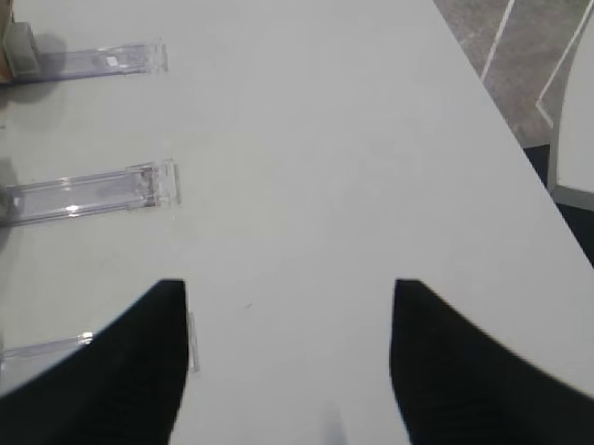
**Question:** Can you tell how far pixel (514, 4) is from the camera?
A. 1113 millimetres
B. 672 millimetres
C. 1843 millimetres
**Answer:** C

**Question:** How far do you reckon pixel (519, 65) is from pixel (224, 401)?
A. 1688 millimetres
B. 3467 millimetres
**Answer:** A

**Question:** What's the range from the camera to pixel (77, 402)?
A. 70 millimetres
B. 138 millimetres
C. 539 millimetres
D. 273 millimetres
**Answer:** A

